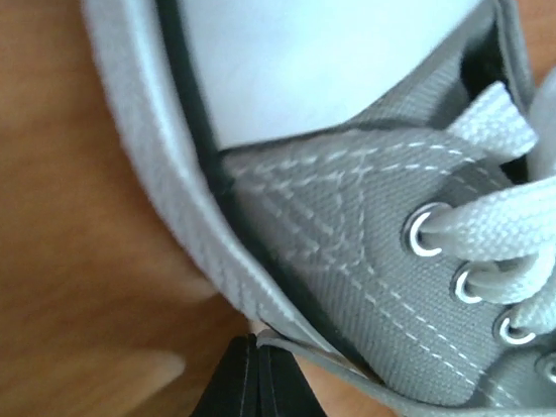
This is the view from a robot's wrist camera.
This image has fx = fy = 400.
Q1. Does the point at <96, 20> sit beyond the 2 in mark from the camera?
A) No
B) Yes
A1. B

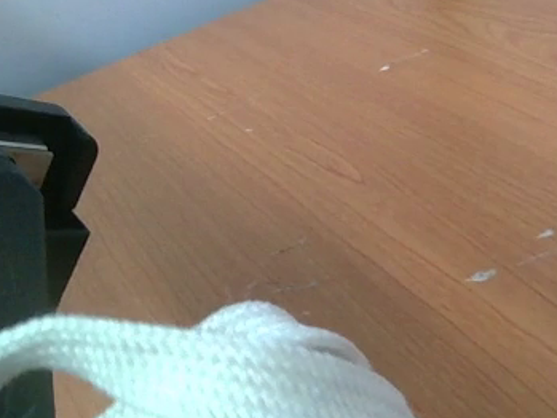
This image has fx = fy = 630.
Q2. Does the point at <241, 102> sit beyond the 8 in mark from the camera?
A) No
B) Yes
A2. B

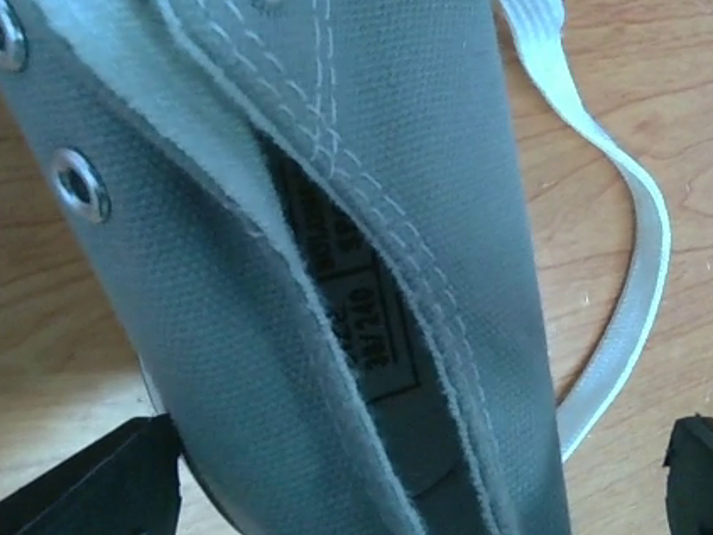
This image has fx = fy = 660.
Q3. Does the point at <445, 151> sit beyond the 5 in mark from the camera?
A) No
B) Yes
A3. A

